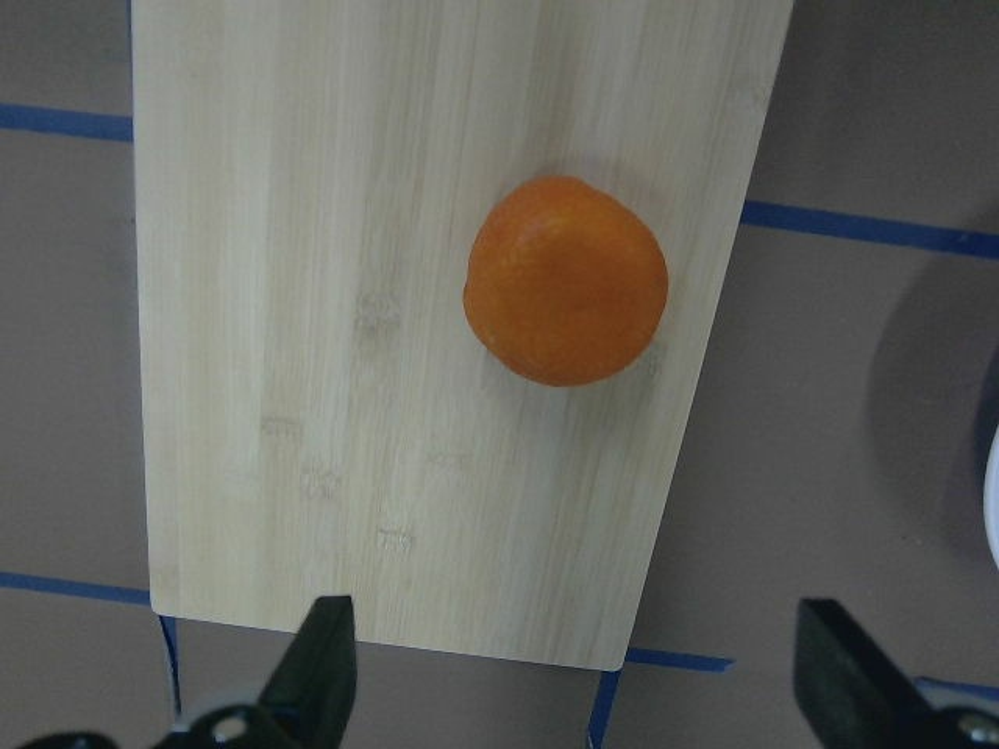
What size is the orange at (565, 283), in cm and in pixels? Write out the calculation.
Actual size ≈ 6.9 cm
Endpoints: (520, 375), (610, 195)
Apparent size = √((610 − 520)² + (375 − 195)²) = 201 px
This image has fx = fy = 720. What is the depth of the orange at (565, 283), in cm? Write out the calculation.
Depth = focal length × actual size ÷ apparent size = 720 × 6.9 ÷ 201 = 24.7 cm
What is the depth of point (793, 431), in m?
0.335
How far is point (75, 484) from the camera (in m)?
0.352
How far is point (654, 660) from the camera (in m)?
0.389
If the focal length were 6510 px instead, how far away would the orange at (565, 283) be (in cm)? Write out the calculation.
Depth = focal length × actual size ÷ apparent size = 6510 × 6.9 ÷ 201 = 223.5 cm
